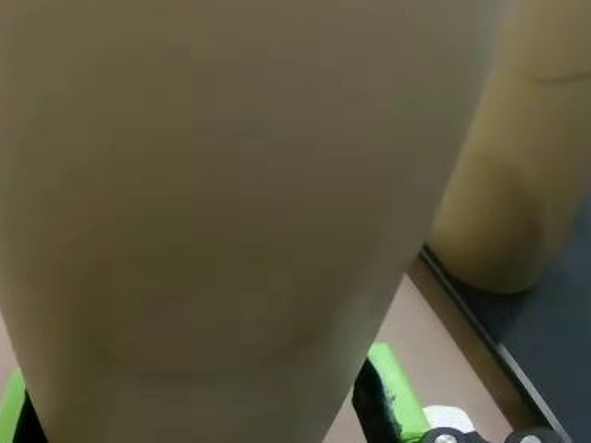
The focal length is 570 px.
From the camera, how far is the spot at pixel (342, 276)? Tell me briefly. Around 6.6 cm.
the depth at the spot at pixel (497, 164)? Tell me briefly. Roughly 22.7 cm.
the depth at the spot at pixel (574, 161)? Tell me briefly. The depth is 21.4 cm.
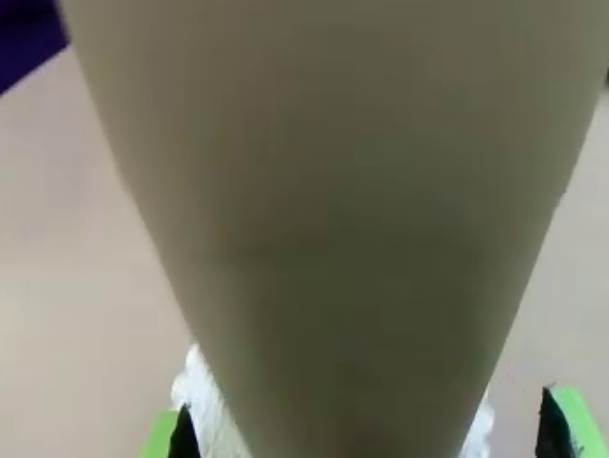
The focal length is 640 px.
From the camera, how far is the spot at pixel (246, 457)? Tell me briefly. Around 17.9 cm.
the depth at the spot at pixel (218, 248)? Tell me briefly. Roughly 8.3 cm.
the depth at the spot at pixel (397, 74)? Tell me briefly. The depth is 6.0 cm.
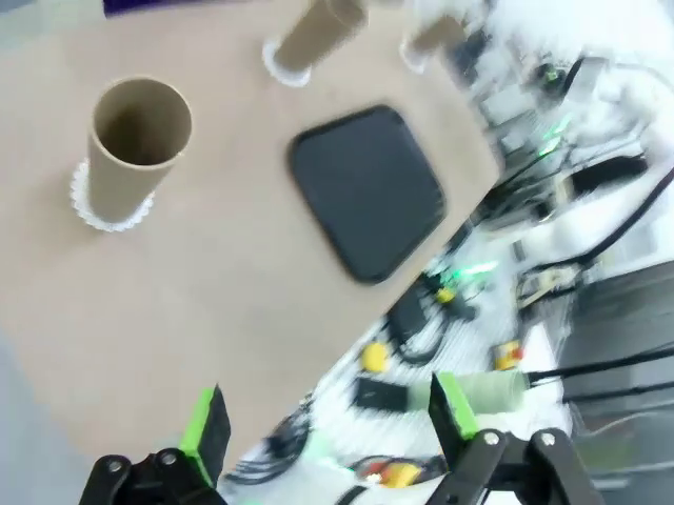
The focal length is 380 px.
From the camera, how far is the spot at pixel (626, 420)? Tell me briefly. Around 222.0 cm.
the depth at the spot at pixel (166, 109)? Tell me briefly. Roughly 29.2 cm.
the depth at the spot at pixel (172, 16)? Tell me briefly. The depth is 46.2 cm.
